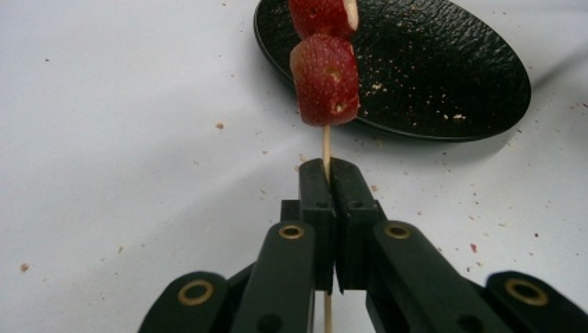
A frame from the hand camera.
(1) Please estimate the real-world length of the fruit @ column 323, row 65, taking its longest visible dimension.
Solution: ~2.9cm
(2) From the camera, how far is the black plate?
Solution: ~22.1cm
(3) What does the fruit @ column 323, row 65 measure across?
Solution: ~1.9cm
(4) How far does the camera sit from the fruit @ column 323, row 65?
Solution: ~8.8cm
